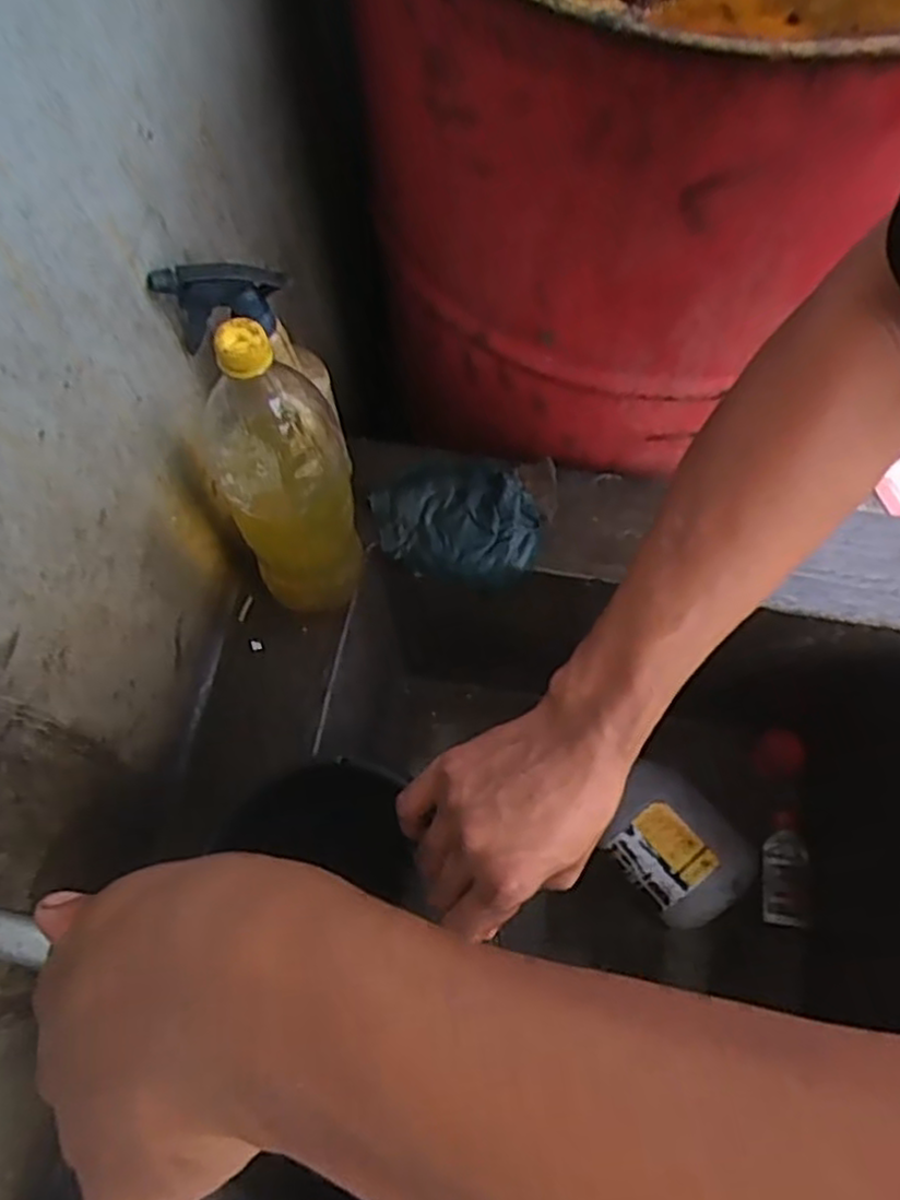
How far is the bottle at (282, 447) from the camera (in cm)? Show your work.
Edge pixels: (230, 319), (327, 611)
Real span ≈ 22.8 cm
Span in pixels = √((327 − 230)² + (611 − 319)²) = 308 px
Focal length ≈ 780 px
Depth = focal length × real span / span in pixels = 780 × 22.8 / 308 = 57.7 cm
